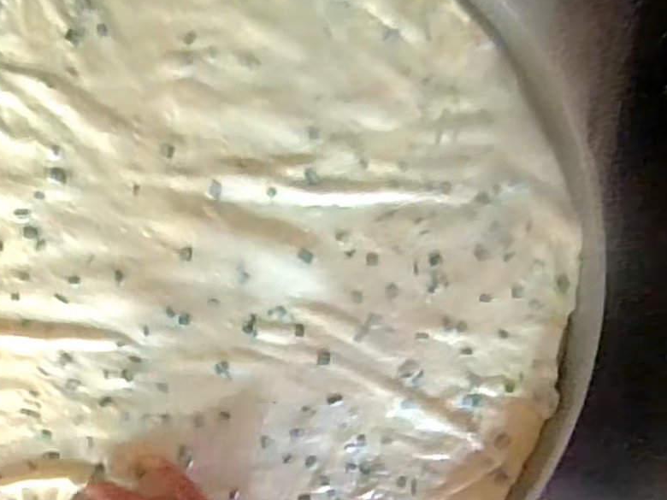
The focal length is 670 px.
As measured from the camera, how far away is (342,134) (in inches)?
20.31

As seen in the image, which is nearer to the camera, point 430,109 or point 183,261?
point 183,261

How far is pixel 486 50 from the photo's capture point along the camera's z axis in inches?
21.99

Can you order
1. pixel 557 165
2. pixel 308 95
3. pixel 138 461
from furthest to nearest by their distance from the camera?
pixel 557 165 → pixel 308 95 → pixel 138 461

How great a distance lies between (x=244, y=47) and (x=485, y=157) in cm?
19.5

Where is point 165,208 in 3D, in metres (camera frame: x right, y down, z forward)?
(-0.120, -0.029, 0.470)

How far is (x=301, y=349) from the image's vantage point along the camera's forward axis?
49.8 centimetres

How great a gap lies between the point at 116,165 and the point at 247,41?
12.8 centimetres

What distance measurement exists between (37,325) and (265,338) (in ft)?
0.54

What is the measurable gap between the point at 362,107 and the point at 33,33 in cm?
23.7

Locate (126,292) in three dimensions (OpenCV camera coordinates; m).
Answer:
(-0.147, 0.029, 0.456)

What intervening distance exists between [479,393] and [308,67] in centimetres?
27.4

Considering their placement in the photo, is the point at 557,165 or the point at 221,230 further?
the point at 557,165

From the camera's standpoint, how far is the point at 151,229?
466mm

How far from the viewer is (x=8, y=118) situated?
0.44 meters

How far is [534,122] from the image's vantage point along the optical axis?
0.56 metres

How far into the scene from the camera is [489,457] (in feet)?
1.74

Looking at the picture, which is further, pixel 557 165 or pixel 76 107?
pixel 557 165

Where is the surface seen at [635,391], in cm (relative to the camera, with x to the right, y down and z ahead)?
(26.2, 13.1, 66.4)

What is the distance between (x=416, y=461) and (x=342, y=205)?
0.661 feet

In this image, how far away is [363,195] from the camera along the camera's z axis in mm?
522

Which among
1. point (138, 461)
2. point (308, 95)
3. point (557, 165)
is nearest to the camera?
point (138, 461)

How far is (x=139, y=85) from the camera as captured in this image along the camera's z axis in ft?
1.55
